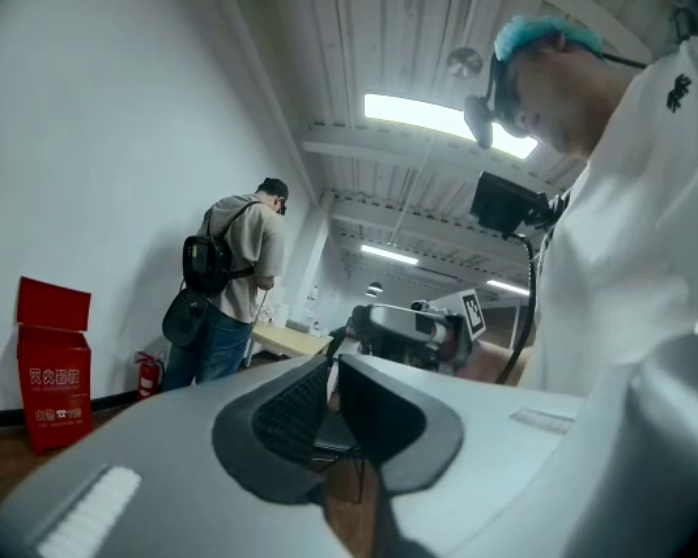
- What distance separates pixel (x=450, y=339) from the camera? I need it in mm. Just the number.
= 231
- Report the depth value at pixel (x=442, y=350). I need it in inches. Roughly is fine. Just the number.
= 9
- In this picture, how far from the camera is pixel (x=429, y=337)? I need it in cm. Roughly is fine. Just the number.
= 21
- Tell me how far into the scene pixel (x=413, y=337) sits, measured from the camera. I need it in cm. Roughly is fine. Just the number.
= 20
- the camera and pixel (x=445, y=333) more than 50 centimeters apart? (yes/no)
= no
